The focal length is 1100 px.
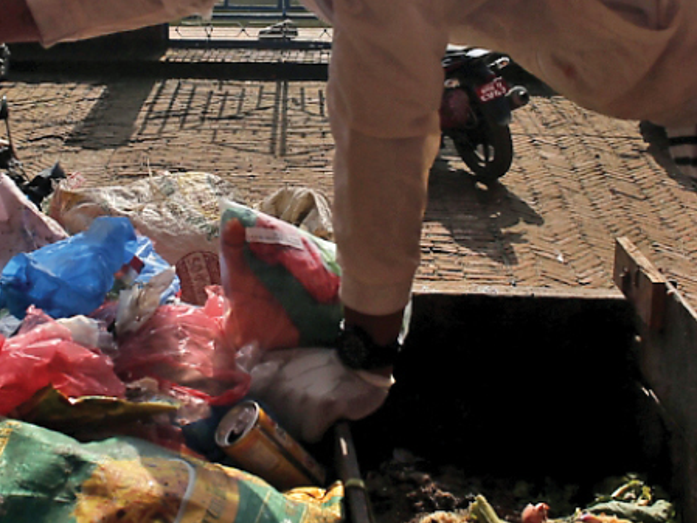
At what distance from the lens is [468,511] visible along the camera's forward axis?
2.39 m

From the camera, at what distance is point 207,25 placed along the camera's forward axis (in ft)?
37.0

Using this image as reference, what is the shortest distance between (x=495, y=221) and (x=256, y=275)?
3.94m

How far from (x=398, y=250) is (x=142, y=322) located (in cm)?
78

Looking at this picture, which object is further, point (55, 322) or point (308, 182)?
point (308, 182)

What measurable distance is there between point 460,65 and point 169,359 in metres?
4.72

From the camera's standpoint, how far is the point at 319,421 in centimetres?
208

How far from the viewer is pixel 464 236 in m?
5.82

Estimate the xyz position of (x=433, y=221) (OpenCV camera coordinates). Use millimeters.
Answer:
(450, -225, 6058)

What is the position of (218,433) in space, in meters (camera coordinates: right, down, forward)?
(-0.24, 0.31, 1.99)

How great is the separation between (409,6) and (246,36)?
31.7 ft

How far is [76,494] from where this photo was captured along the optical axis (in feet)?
5.26

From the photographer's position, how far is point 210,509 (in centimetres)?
163

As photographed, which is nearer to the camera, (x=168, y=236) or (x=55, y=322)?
(x=55, y=322)

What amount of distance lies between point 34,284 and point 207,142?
5.20 metres

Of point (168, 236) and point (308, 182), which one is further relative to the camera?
point (308, 182)

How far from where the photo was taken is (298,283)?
7.58ft

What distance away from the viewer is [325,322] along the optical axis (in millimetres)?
2343

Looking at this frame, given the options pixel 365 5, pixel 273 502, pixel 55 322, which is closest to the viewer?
pixel 365 5

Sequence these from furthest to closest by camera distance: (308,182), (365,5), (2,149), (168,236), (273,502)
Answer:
(308,182), (2,149), (168,236), (273,502), (365,5)

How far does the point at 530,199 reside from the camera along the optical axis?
6.58 meters

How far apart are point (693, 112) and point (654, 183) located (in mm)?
5494

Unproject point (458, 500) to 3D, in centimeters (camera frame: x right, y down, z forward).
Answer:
(24, 53, 253)
